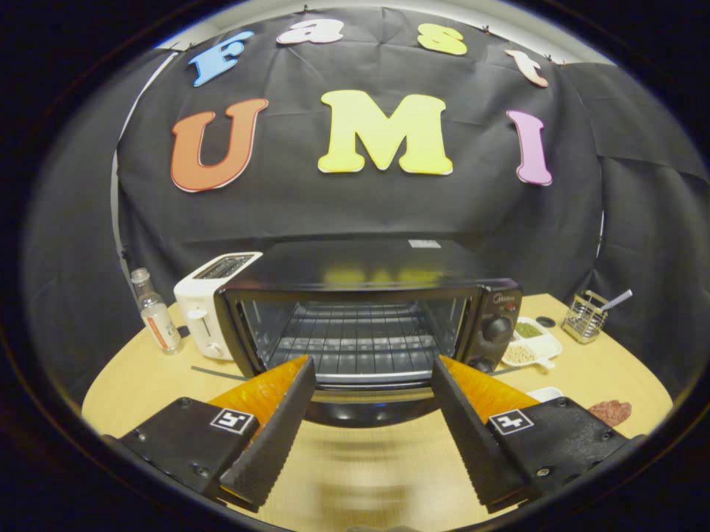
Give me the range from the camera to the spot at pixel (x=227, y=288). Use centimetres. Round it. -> 22 cm.
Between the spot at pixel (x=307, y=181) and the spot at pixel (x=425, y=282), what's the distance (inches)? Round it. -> 18 in.
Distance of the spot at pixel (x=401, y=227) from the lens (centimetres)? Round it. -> 59 cm.
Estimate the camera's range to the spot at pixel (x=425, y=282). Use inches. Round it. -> 9 in.
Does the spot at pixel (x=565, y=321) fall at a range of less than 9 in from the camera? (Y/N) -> N.
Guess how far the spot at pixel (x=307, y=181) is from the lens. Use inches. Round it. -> 22 in.
